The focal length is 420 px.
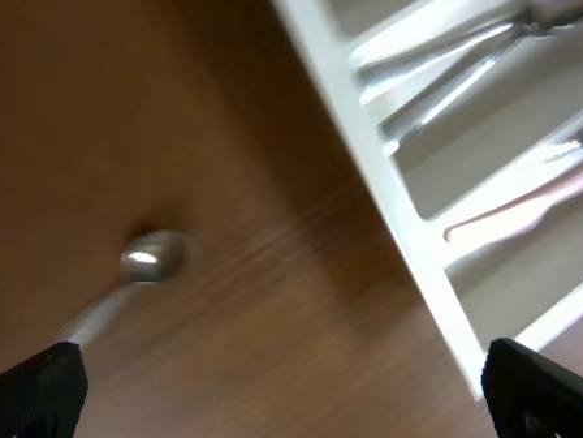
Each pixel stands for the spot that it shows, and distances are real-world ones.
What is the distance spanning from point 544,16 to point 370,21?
0.121 meters

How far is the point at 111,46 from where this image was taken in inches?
8.10

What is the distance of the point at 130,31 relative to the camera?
0.207 m

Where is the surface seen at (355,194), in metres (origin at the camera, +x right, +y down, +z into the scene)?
(0.040, -0.015, 0.262)

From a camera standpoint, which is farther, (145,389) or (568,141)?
(568,141)

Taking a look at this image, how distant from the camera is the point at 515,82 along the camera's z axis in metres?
0.278

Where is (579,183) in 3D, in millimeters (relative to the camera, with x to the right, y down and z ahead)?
(211, -26, 308)

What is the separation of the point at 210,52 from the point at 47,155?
0.097 m

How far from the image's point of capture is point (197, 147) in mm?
228

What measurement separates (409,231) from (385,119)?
0.074 meters

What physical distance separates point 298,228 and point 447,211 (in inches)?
3.35

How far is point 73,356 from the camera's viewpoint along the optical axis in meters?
0.092

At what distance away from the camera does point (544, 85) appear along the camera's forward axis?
0.277 metres

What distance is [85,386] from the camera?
96 mm

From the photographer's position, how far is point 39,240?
0.214 meters

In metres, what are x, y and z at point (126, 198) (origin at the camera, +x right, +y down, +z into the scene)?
(-0.087, -0.011, 0.222)

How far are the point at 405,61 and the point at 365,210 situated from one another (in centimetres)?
9.2

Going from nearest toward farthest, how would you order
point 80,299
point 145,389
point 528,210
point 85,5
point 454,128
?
point 85,5, point 80,299, point 145,389, point 454,128, point 528,210

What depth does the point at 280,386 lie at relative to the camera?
273mm

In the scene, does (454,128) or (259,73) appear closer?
(259,73)

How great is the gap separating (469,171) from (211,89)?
15.9 cm

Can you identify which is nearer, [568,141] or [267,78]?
[267,78]

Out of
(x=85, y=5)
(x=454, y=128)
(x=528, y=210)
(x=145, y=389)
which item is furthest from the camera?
(x=528, y=210)
